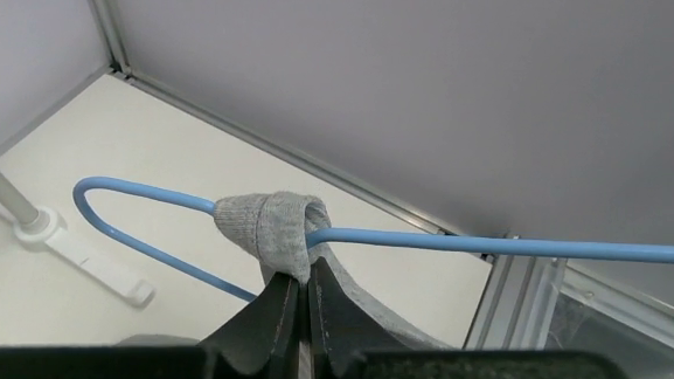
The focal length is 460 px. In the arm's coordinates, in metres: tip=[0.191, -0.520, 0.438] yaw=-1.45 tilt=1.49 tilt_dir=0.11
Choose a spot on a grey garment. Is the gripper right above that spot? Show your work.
Grey garment: at (269, 224)
Where the gripper would land: (305, 265)
Gap right in the image ≈ -0.011 m
Gap up in the image ≈ -0.001 m
Image right, in the arm's axes = (cos(yaw), sin(yaw)) = (cos(-1.45), sin(-1.45)) = (0.121, -0.993)
Image up, in the arm's axes = (-sin(yaw), cos(yaw)) = (0.993, 0.121)
Move = gap right * image right + gap up * image up = -0.011 * (0.121, -0.993) + (-0.001) * (0.993, 0.121) = (-0.002, 0.011) m
New position = tip + move = (0.191, -0.520) + (-0.002, 0.011) = (0.189, -0.509) m
Distance to move = sqrt((-0.002)^2 + 0.011^2) = 0.011 m
Lined up (within 0.02 m)? 0.011 < 0.02, so yes
